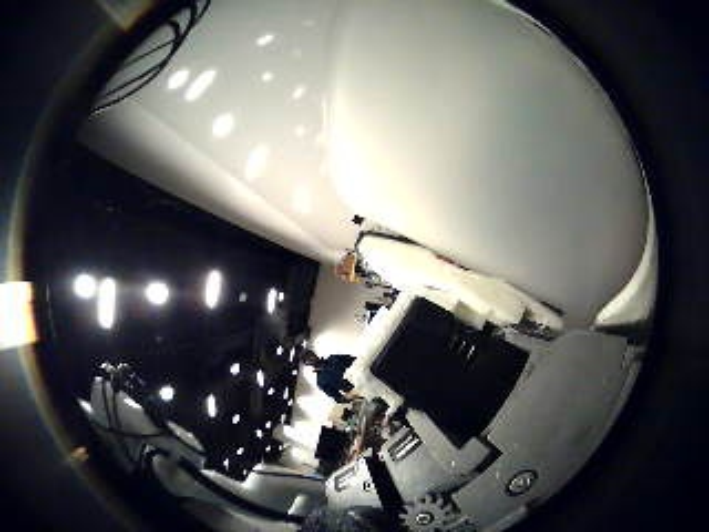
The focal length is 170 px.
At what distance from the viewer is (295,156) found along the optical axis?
2.633 ft

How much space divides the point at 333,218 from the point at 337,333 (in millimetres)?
5259

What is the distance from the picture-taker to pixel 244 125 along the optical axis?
57.0cm

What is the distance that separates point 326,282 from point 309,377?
3718 millimetres

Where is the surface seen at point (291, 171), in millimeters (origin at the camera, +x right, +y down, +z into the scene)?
(-408, -579, 966)

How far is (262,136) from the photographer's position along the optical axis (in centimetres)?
65.3

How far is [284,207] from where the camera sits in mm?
1608

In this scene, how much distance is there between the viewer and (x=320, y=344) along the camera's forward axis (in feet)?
19.754

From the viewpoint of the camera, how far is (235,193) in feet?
4.774

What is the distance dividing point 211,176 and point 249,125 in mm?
974

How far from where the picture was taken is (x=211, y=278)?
2.486 metres

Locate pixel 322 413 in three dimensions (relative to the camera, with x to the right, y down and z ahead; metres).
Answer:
(-1.222, 5.576, 4.909)

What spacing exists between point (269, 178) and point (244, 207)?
107.7 cm

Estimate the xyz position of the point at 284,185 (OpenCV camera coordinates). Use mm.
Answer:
(-529, -582, 1152)

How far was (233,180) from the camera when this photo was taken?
3.818ft

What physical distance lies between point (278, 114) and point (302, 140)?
17.8cm

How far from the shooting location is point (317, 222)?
192.3 centimetres

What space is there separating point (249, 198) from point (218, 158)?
0.707 metres
